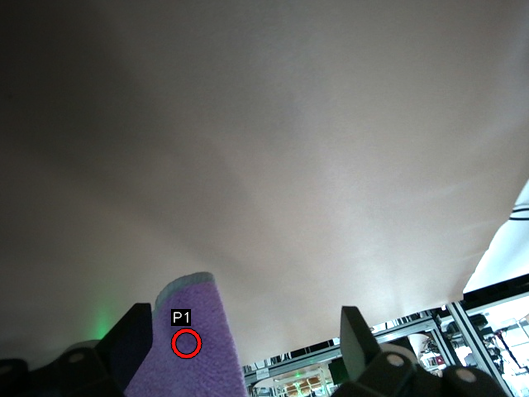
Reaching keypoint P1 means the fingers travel 40 mm to the left, 30 mm down and 33 mm forward.
